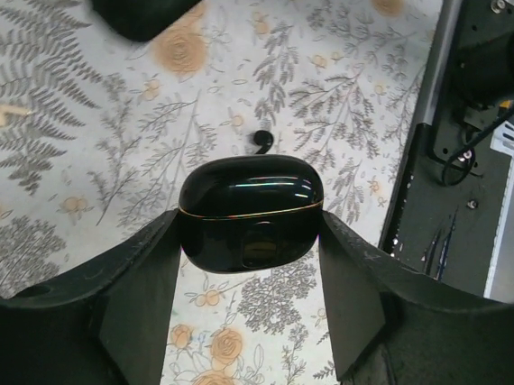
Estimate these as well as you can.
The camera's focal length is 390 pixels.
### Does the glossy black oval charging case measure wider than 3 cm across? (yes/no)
Yes

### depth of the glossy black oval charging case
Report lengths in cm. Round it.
13

